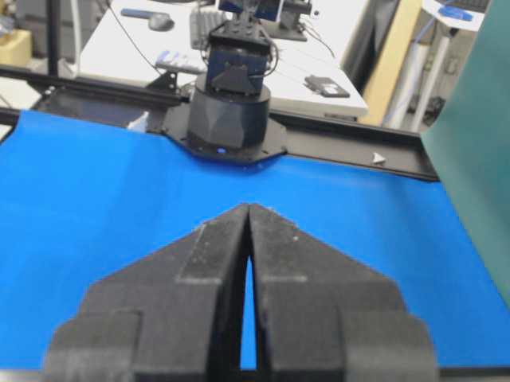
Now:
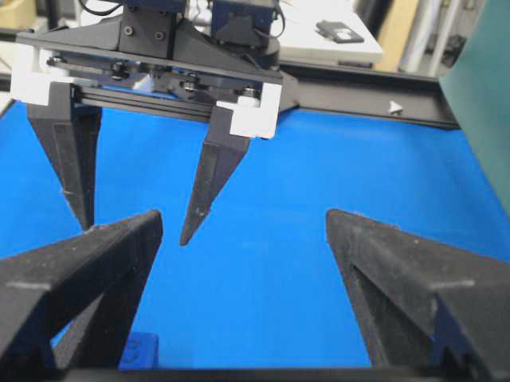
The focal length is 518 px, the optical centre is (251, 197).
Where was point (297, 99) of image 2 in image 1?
[285, 146]
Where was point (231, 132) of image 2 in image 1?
moved
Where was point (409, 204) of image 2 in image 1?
[390, 249]
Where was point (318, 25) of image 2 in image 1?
[306, 79]
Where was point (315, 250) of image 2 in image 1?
hidden
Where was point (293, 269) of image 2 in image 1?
hidden
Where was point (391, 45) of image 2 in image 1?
[375, 103]
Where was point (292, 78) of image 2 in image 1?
[280, 126]
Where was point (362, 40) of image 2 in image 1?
[348, 95]
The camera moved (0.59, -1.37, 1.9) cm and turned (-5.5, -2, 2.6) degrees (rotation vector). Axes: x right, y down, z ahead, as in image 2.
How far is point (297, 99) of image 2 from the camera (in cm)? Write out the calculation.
In image 1: (285, 146)
Lens distortion: small
With the camera's turn undone = (285, 146) rotated by (5.5, 2, -2.6) degrees = (300, 93)
Parallax in y = 93 - 99 = -6 px, too small to triangulate
Estimated depth ≈ 77.3 cm
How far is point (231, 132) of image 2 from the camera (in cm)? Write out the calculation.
In image 1: it moved, so can't triangulate
Estimated depth ≈ 27.1 cm
